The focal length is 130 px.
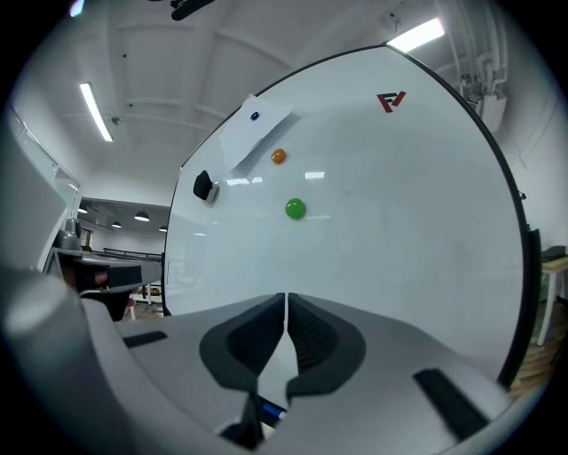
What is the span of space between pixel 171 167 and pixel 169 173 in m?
0.14

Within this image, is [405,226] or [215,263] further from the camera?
[215,263]

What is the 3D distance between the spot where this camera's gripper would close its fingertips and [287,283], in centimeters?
9.2

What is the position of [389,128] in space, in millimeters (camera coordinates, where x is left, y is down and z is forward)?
(-154, -148, 144)

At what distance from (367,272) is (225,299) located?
0.28 metres

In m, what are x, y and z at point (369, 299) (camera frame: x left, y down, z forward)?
(-0.098, 0.086, 0.131)

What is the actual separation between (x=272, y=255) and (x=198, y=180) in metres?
0.35

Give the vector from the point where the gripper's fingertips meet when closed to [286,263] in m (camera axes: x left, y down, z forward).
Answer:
(-0.007, 0.003, 0.093)

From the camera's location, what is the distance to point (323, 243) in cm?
17.5

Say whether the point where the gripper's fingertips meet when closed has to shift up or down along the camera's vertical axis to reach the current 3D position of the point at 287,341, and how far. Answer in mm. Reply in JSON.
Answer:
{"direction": "down", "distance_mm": 127}

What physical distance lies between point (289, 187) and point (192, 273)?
411 mm

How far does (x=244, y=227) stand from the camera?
26.3 centimetres

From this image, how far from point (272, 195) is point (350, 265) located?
16.8cm

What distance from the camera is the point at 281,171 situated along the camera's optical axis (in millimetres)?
237

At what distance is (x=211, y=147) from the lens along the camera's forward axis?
0.48m

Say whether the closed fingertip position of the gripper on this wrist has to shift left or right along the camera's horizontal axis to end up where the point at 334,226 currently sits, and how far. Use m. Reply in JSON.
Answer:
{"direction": "right", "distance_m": 0.070}

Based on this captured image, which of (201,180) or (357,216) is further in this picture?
(201,180)

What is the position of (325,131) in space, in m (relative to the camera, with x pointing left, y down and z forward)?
(-0.069, -0.169, 0.203)

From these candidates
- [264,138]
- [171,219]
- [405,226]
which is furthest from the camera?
[171,219]

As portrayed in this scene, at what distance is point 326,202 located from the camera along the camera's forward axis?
0.18 m

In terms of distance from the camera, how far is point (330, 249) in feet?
0.55

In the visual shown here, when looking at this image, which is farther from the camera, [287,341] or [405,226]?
[287,341]

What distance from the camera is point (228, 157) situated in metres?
0.34

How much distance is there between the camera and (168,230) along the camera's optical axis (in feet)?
2.12

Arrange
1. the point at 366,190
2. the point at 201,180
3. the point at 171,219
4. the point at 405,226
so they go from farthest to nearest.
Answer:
the point at 171,219 → the point at 201,180 → the point at 366,190 → the point at 405,226

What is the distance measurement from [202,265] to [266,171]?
0.31 meters

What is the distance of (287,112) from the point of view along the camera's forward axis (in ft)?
0.77
